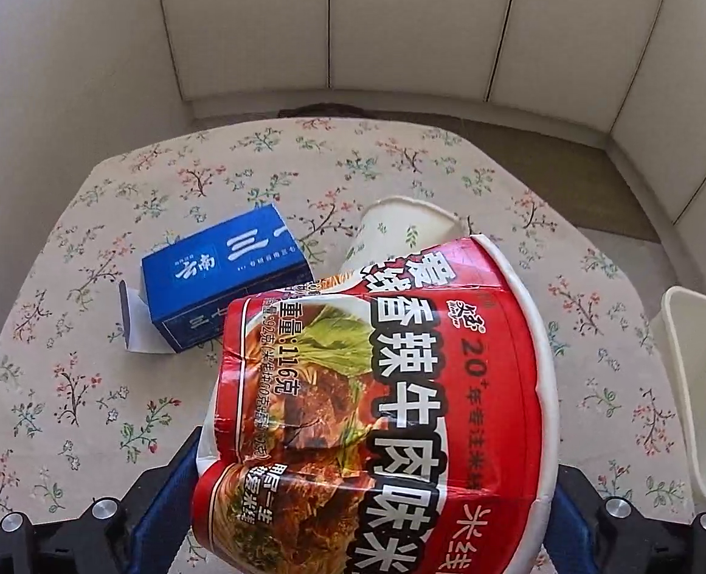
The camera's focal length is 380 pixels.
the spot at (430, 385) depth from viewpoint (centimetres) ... 8
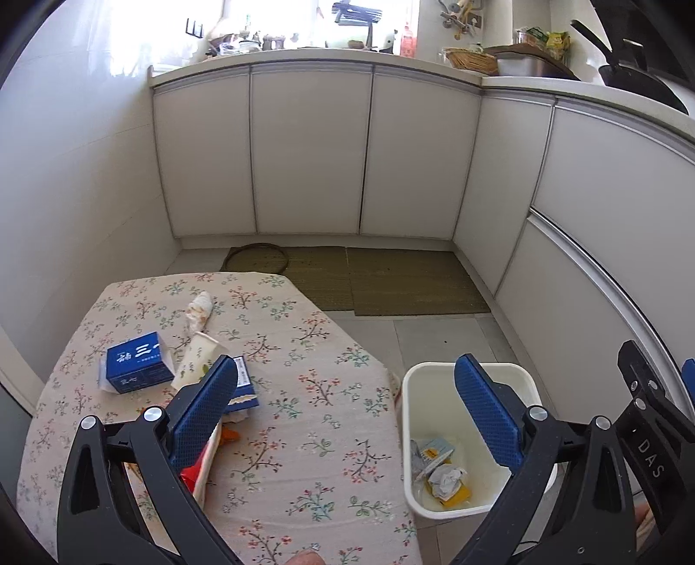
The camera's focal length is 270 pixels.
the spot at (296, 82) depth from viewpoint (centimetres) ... 67
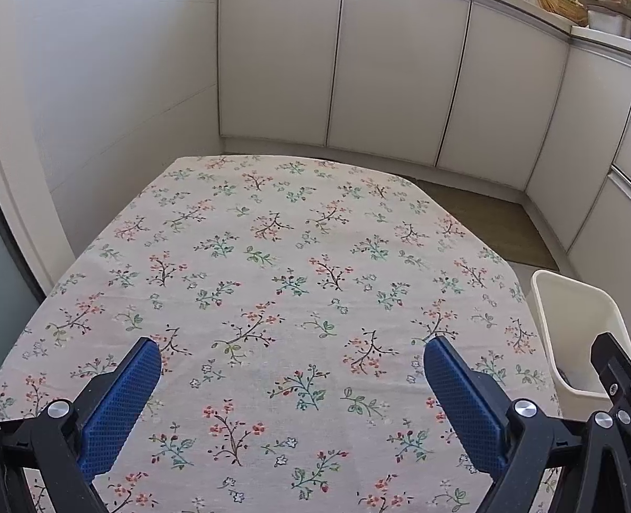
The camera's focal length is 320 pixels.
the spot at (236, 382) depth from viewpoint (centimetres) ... 27
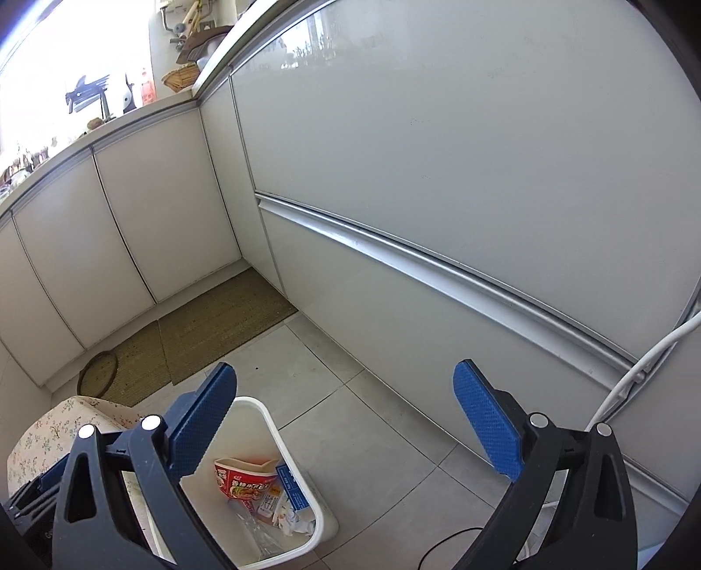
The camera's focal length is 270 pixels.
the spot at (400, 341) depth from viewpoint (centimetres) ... 39
